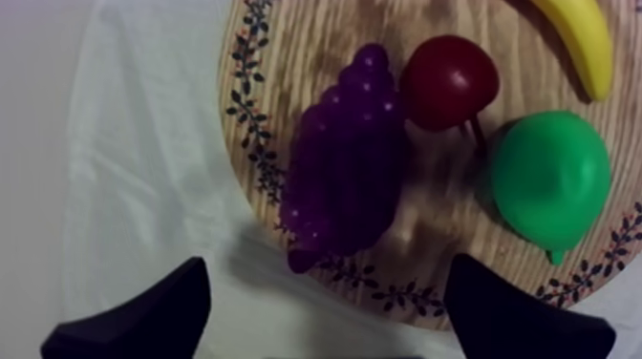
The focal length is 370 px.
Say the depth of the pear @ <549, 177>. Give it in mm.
153 millimetres

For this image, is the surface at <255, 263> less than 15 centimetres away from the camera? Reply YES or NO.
NO

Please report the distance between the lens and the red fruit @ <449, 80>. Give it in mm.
169 millimetres

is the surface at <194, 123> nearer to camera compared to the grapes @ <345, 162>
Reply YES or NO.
NO

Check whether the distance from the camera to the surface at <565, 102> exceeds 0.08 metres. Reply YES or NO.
YES

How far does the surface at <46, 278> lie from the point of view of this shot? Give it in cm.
36.2 centimetres

